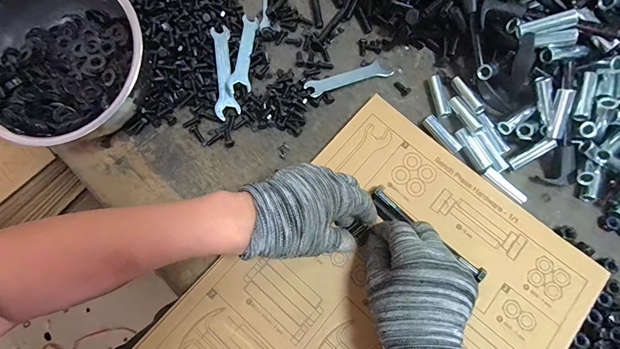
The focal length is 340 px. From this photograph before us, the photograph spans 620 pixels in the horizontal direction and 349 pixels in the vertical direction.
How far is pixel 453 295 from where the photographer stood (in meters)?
0.260

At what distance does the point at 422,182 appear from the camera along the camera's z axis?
0.368 m

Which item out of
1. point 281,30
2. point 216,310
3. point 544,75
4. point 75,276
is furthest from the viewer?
point 281,30

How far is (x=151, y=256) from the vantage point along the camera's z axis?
10.19 inches

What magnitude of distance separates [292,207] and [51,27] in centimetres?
34.5

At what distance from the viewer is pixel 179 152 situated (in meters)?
0.378

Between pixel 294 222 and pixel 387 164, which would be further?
pixel 387 164

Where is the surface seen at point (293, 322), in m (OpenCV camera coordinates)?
(-0.015, 0.139, 0.323)

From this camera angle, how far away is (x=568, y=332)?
324mm

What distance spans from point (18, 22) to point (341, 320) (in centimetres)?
45.1

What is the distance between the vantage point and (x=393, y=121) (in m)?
0.385

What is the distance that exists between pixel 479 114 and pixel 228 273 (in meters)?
0.320

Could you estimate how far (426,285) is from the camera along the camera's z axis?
25.5 cm

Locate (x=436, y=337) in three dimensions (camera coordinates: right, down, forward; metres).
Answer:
(0.093, 0.119, 0.250)

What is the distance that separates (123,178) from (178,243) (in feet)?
0.523

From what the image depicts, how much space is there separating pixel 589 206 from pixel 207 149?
1.401 ft

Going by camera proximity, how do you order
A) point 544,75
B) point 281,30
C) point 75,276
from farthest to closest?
point 281,30 → point 544,75 → point 75,276

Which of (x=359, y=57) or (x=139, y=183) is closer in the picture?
(x=139, y=183)

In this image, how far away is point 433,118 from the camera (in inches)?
15.10

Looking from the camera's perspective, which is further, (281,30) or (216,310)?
(281,30)

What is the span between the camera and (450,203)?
1.189 feet

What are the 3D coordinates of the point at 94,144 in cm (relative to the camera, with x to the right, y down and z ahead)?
(-24.1, -3.4, 38.1)

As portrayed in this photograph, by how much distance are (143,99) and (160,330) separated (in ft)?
0.780
